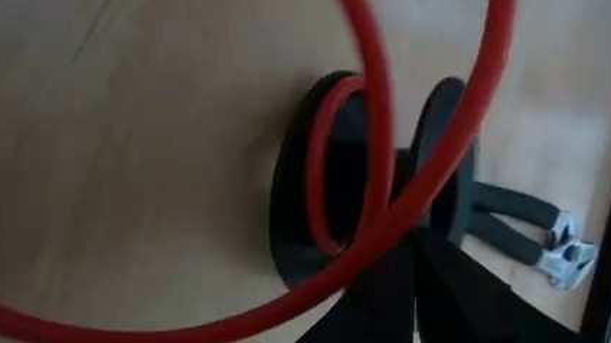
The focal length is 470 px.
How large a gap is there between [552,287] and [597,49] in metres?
0.158

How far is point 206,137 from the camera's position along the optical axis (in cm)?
12.2

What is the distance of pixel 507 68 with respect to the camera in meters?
0.212

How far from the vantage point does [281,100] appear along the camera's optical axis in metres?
0.134

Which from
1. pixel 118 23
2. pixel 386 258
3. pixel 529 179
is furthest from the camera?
pixel 529 179

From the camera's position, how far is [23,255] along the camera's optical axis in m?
0.102

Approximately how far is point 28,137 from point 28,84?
0.41 inches

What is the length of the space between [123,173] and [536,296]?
0.258 m

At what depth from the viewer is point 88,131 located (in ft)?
0.345

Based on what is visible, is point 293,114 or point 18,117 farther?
point 293,114

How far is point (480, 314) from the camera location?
0.063m

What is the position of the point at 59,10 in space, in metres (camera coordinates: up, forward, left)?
(0.032, 0.098, 0.048)

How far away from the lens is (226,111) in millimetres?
124

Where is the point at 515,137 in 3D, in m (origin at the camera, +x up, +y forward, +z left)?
(0.017, 0.226, -0.107)

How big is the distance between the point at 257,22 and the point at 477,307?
0.302ft

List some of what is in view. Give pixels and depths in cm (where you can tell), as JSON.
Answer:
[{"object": "black spool", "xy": [294, 199], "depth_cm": 13.7}, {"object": "red cord", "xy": [407, 221]}]

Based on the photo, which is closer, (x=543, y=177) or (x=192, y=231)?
(x=192, y=231)

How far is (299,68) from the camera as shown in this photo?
0.447 ft
